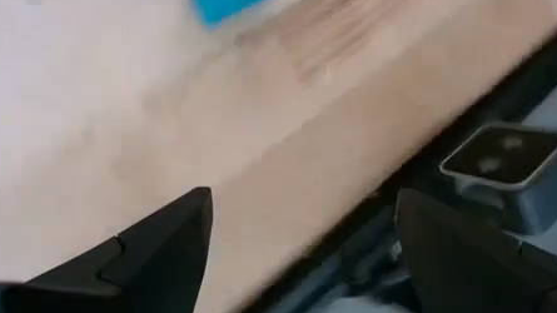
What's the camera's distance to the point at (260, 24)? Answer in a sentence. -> The point at (260, 24) appears at a camera distance of 16.6 cm.
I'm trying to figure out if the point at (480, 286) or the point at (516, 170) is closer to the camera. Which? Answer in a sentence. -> The nearer to the camera, of the point at (480, 286) and the point at (516, 170), is the point at (480, 286).
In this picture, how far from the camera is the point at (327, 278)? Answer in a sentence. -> From the lens, the point at (327, 278) is about 19.0 cm away.
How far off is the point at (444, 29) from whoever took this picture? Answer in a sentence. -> From the viewpoint of this photo, the point at (444, 29) is 21.2 cm away.
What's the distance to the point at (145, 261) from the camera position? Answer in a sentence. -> The distance between the lens and the point at (145, 261) is 6.6 cm.
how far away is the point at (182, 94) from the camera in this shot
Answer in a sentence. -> From the viewpoint of this photo, the point at (182, 94) is 15.4 cm away.
